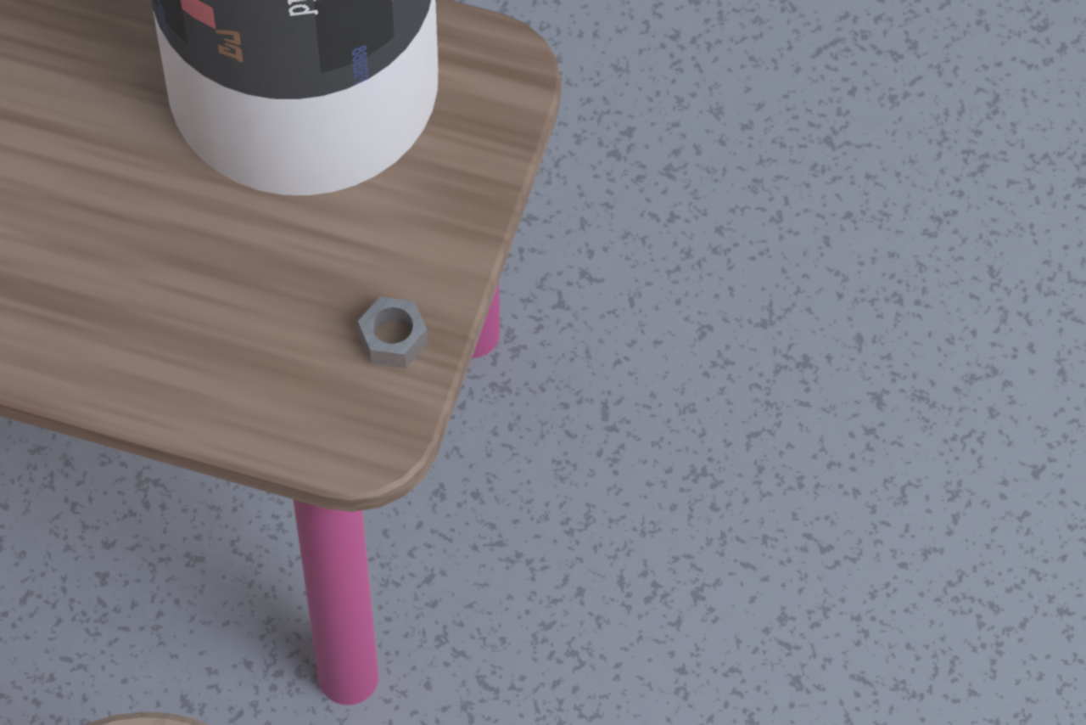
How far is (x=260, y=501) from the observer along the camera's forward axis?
0.847m

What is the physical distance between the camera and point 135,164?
0.733 meters

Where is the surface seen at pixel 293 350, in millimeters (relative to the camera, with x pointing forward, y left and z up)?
(713, 53, 3)

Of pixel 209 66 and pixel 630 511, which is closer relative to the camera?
pixel 209 66

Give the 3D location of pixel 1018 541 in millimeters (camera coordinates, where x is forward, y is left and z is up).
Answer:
(843, -120, -45)

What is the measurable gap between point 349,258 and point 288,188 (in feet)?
0.068

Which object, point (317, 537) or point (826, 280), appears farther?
point (826, 280)

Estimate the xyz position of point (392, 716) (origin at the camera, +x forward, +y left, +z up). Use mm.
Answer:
(821, 37, -86)

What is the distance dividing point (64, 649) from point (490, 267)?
0.176m

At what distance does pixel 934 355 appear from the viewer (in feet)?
2.843

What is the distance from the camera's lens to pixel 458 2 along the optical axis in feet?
2.471

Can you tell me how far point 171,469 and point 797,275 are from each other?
6.70 inches

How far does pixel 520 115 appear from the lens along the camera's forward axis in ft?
2.426

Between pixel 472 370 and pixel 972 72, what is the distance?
0.531ft

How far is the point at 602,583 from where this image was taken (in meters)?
0.837

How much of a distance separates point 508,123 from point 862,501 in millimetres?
166

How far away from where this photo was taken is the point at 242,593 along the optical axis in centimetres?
83.5

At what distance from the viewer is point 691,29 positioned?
2.990 feet

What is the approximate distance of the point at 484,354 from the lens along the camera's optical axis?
0.865m

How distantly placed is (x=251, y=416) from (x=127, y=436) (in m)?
0.026
